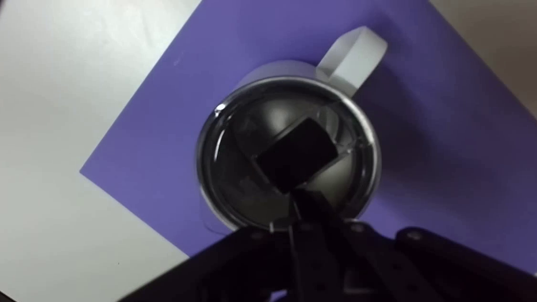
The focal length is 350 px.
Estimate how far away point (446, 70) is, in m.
0.23
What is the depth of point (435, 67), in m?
0.23
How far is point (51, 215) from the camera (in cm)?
31.4
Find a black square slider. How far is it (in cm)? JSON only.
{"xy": [297, 154], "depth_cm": 16.7}
